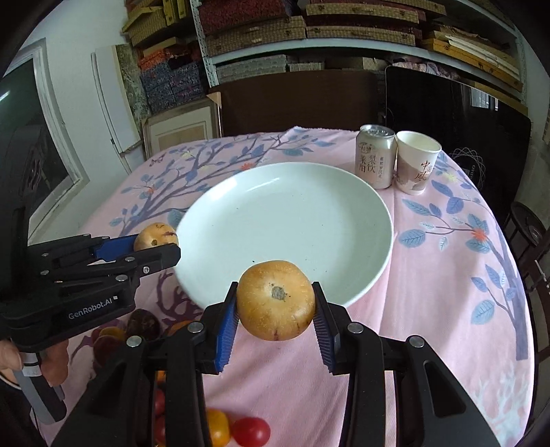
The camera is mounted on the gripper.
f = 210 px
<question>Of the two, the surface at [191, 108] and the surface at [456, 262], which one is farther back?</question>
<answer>the surface at [191, 108]</answer>
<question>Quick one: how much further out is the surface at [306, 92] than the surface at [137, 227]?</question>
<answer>0.530m</answer>
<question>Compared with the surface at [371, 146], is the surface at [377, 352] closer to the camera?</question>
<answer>yes</answer>
